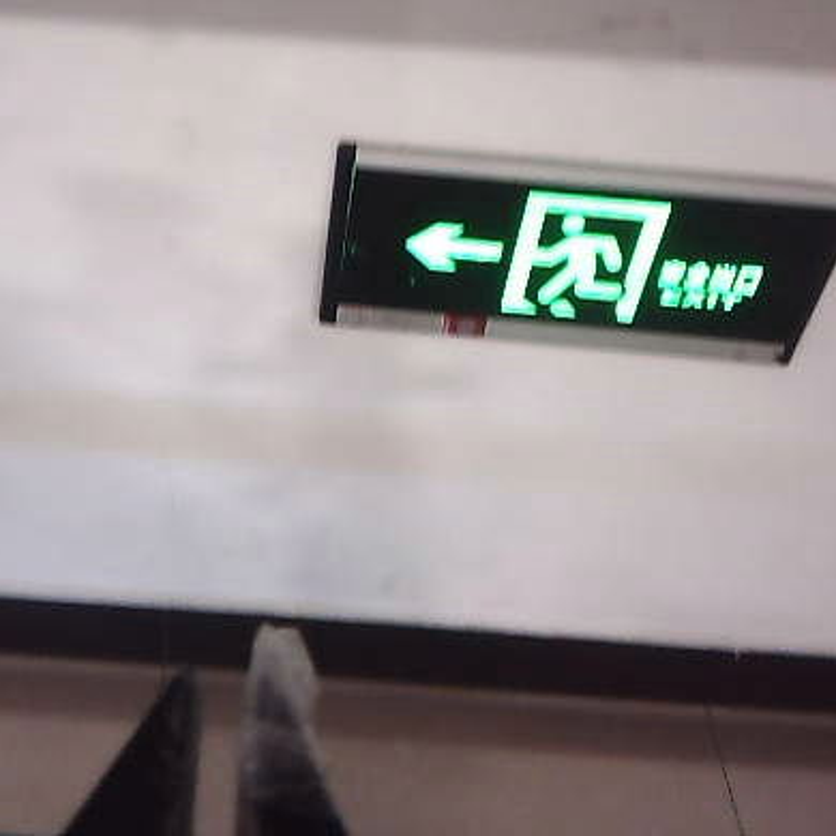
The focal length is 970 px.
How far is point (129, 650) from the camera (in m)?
1.021
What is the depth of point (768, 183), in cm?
69.6
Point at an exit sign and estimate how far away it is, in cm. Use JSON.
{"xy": [451, 245], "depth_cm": 73.0}
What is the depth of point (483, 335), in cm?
77.9
